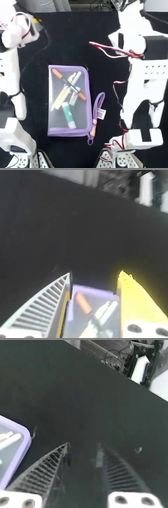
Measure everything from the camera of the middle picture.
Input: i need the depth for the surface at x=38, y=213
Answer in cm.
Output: 39.5 cm
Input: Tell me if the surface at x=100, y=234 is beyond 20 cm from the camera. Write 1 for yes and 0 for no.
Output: 1
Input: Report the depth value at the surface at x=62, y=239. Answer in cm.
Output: 39.7 cm
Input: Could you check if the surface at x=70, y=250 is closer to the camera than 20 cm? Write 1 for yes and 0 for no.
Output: 0
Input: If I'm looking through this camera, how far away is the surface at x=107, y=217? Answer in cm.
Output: 43.2 cm
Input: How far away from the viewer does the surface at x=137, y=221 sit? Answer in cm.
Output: 44.6 cm
